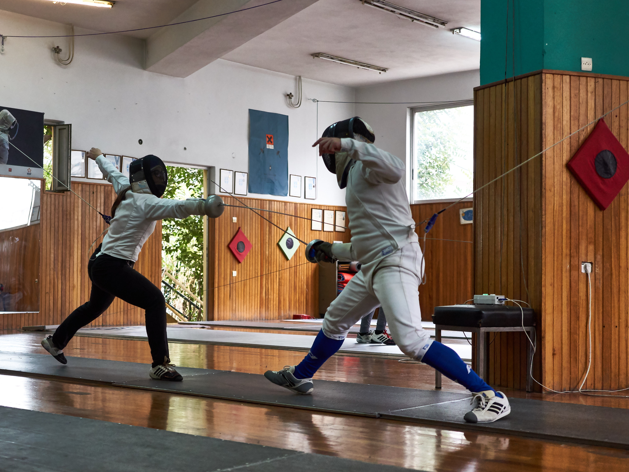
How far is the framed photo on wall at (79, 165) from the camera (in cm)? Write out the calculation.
Endpoints: (78, 150), (78, 177)
Physical span ≈ 34.6 cm
Apparent span = 177 - 150 = 27 px
Focal length ≈ 670 px
Distance = focal length × physical span / apparent span = 670 × 34.6 / 27 = 858.6 cm
